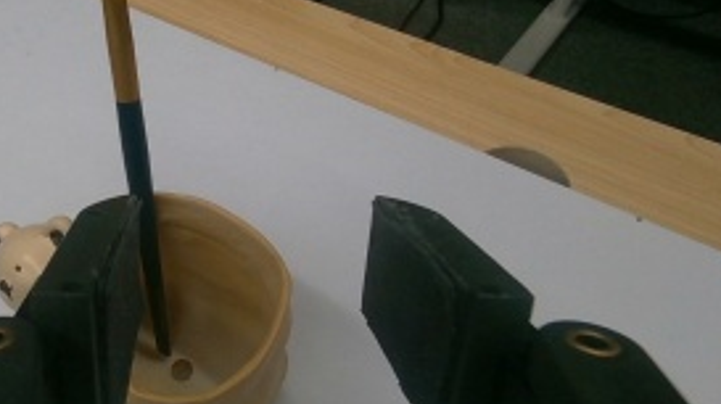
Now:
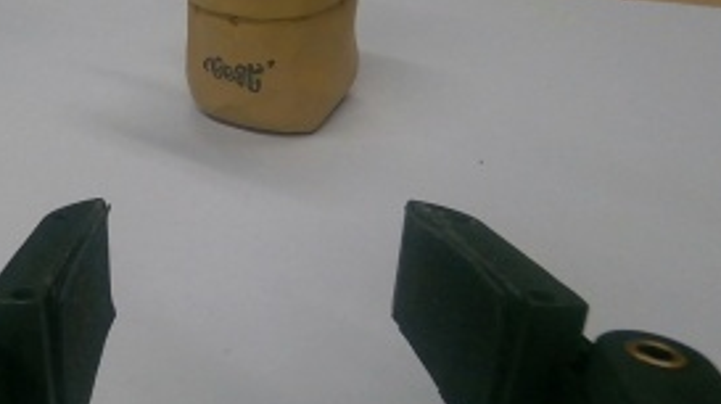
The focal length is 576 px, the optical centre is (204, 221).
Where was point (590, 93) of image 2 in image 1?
out of view
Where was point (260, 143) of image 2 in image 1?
out of view
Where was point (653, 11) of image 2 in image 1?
[669, 252]
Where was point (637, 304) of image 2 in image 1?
out of view
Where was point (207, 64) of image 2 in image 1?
hidden
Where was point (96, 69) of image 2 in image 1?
out of view
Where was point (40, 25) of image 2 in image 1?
out of view
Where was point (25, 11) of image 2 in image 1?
out of view
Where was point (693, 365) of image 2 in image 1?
on the gripper
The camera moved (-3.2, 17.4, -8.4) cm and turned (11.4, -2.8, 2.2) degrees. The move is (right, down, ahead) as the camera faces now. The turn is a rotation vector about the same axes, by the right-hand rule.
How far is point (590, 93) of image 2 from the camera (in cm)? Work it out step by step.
In image 1: out of view, so can't triangulate
Estimated depth ≈ 27.1 cm
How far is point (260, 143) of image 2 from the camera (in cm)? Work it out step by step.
In image 1: out of view, so can't triangulate
Estimated depth ≈ 27.6 cm
